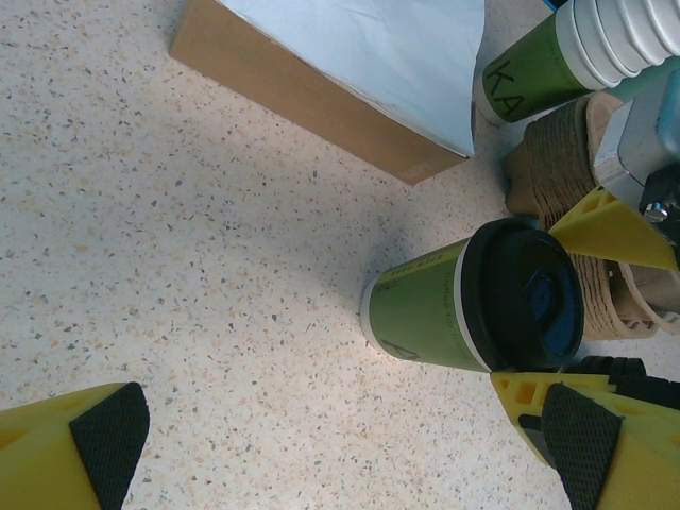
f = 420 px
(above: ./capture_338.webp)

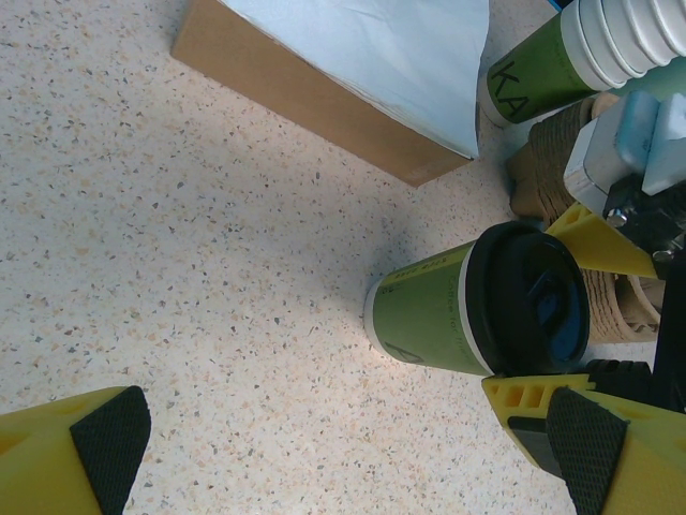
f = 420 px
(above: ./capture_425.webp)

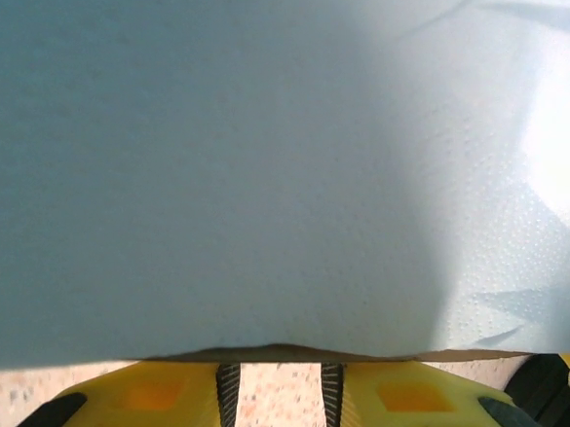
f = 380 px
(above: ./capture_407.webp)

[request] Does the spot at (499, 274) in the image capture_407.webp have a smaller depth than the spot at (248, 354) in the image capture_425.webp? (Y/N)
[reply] Y
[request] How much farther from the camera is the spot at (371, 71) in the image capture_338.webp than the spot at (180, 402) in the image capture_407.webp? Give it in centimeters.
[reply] 19.9 centimeters
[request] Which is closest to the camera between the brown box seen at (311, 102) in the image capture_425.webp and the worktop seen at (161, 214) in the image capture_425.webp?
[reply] the worktop
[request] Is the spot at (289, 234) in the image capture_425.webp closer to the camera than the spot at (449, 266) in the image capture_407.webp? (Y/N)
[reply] N
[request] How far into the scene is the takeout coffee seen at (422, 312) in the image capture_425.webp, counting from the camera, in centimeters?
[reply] ~23.2 centimeters
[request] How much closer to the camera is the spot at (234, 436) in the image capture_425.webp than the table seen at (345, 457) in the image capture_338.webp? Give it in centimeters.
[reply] 3.7 centimeters
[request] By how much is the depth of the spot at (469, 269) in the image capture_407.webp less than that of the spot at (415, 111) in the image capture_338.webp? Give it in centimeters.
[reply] 20.4 centimeters
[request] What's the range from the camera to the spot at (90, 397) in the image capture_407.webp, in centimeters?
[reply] ~6.1 centimeters
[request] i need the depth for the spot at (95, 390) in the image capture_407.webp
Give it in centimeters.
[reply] ~6.3 centimeters
